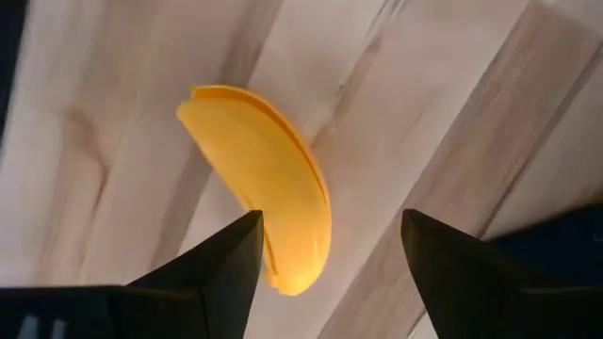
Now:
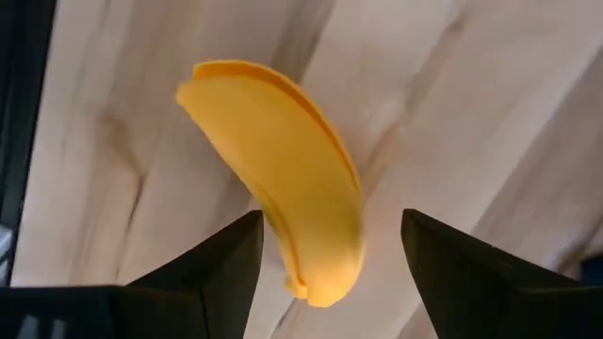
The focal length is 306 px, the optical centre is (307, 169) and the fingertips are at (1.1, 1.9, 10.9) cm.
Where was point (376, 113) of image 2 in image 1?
[312, 115]
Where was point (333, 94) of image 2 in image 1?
[275, 97]
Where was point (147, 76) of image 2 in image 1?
[112, 77]
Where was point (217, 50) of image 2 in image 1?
[172, 56]
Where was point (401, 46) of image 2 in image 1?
[330, 60]
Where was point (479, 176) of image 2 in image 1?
[398, 171]
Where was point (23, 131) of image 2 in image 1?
out of view
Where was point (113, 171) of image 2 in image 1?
[78, 164]
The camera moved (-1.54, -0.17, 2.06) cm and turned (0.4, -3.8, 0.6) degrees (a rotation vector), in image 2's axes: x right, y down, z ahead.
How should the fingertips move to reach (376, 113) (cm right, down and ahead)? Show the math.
In image 1: (312, 115)
Lens distortion: small
Without the rotation = (312, 115) rotated by (-0.4, 3.8, -0.6) degrees = (332, 117)
Disparity in x = 332 - 376 = -44 px
Pixels from centre = 332 - 307 = 25 px
Depth = (focal length * move right - pixels from centre * move ahead) / disparity = (306 * (-1.54) - 25 * 2.06) / (-44) = (-471.24 - 51.5) / (-44) = -522.74 / (-44) = 11.9 cm
Right of the camera = (x - centre x) * depth / focal length = (376 - 307) * 11.9 / 306 = 2.7 cm
Down from the camera = (y - centre y) * depth / focal length = (113 - 169) * 11.9 / 306 = -2.2 cm
Offset = (right, down, depth) - fingertips = (2.7, -2.2, 11.9) - (1.1, 1.9, 10.9) = (1.6, -4.1, 1.0) cm
Between the fingers? no
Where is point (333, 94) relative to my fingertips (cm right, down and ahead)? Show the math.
In image 1: (275, 97)
Lens distortion: small
Without the rotation = (275, 97) rotated by (-0.4, 3.8, -0.6) degrees = (295, 100)
Disparity in x = 295 - 333 = -38 px
Pixels from centre = 295 - 307 = -12 px
Depth = (focal length * move right - pixels from centre * move ahead) / disparity = (306 * (-1.54) - (-12) * 2.06) / (-38) = (-471.24 - (-24.72)) / (-38) = -446.52 / (-38) = 11.8 cm
Right of the camera = (x - centre x) * depth / focal length = (333 - 307) * 11.8 / 306 = 1.0 cm
Down from the camera = (y - centre y) * depth / focal length = (94 - 169) * 11.8 / 306 = -2.9 cm
Offset = (right, down, depth) - fingertips = (1.0, -2.9, 11.8) - (1.1, 1.9, 10.9) = (-0.1, -4.8, 0.9) cm
Between the fingers? no
